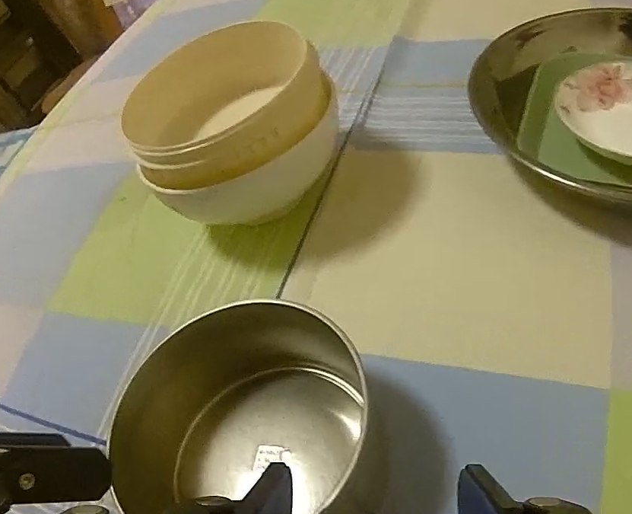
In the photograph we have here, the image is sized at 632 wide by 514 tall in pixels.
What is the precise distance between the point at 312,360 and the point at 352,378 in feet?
0.074

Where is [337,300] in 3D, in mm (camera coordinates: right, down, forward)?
(11, 22, 294)

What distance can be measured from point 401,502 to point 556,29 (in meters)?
0.332

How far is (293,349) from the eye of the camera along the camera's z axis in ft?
0.726

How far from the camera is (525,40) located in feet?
1.170

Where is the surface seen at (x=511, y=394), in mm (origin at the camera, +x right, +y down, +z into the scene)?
(84, 58, 228)

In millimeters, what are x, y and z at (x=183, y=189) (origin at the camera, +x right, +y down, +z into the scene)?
(-70, -37, 296)

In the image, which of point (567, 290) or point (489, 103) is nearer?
point (567, 290)

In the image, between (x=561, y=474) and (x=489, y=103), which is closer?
(x=561, y=474)

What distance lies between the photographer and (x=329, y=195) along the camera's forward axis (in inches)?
13.77

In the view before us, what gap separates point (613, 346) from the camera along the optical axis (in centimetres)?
22.6

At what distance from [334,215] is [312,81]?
0.270 ft

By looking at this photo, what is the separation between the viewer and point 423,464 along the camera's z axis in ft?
0.721

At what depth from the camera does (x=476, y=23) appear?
448mm

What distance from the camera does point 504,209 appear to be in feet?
0.983

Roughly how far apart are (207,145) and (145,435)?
142 mm

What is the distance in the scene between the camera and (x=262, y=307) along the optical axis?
21.3 cm

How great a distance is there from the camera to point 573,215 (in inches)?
11.11

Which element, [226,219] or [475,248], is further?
[226,219]

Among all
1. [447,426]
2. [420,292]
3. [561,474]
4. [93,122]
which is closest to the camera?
[561,474]

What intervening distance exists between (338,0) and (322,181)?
0.975 ft

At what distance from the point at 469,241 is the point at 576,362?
3.56 inches

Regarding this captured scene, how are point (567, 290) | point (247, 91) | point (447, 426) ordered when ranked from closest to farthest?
point (447, 426)
point (567, 290)
point (247, 91)
